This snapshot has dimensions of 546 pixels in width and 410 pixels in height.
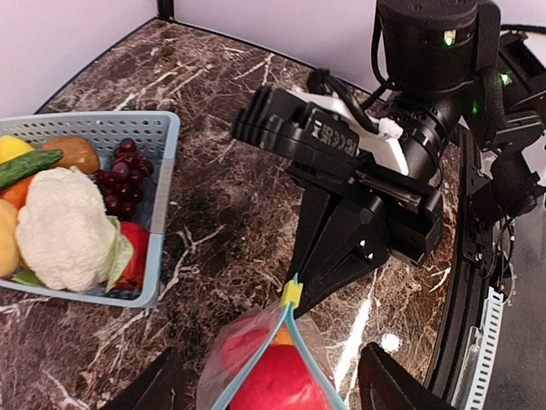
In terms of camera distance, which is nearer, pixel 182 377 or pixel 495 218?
pixel 182 377

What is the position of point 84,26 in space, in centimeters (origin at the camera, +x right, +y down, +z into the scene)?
(-34.8, -34.3, 41.3)

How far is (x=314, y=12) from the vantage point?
46.9 centimetres

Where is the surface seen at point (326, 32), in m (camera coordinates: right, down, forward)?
(0.116, -0.331, 0.486)

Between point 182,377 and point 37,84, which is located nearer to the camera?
point 182,377

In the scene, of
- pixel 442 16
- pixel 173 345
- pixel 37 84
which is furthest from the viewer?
pixel 37 84

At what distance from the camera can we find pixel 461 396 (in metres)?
0.271

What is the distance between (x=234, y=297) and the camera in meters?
0.307

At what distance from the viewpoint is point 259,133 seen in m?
0.102

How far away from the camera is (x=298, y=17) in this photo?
19.39 inches

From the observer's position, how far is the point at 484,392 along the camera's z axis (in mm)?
273

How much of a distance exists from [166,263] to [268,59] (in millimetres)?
407

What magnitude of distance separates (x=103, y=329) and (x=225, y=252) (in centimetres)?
16.6

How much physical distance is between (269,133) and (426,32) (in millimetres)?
99

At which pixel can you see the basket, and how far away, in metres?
[162, 214], 0.249 metres

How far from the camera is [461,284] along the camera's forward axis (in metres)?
0.349

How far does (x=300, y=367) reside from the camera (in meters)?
0.162

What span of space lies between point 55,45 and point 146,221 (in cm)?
39.5

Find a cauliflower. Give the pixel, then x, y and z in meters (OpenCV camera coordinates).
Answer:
[64, 226], at (-0.146, 0.015, 0.178)
